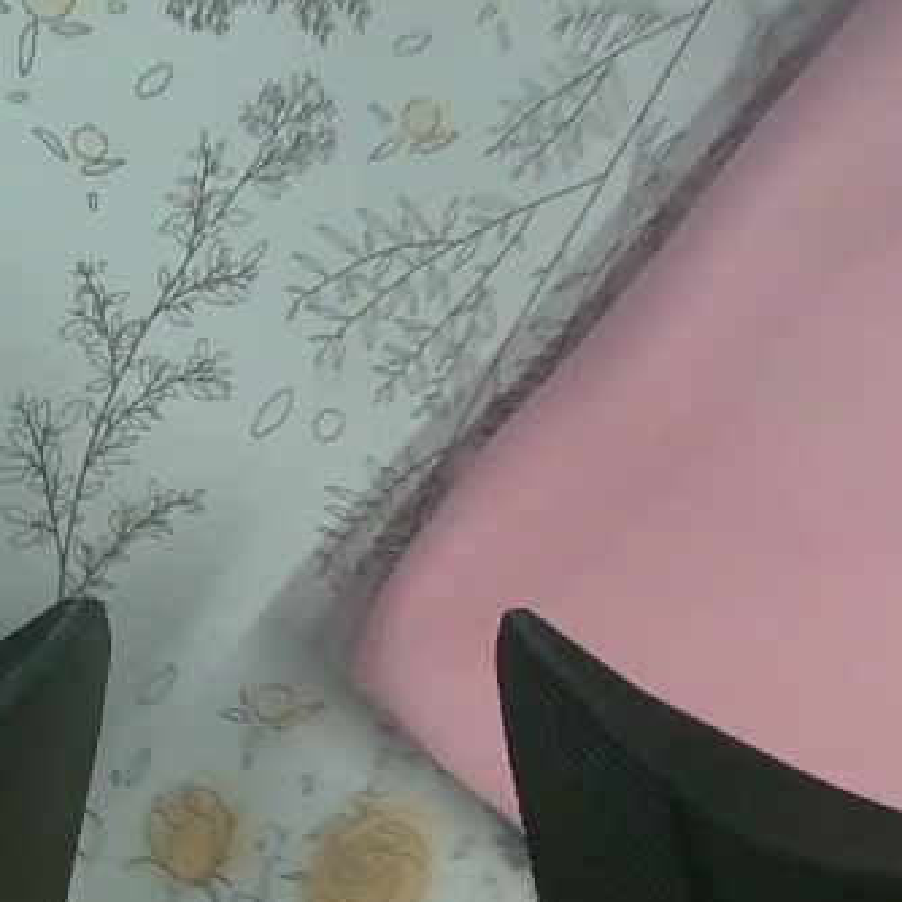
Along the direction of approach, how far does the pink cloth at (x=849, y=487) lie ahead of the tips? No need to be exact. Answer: 7 cm
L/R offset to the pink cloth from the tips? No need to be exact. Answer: right by 12 cm
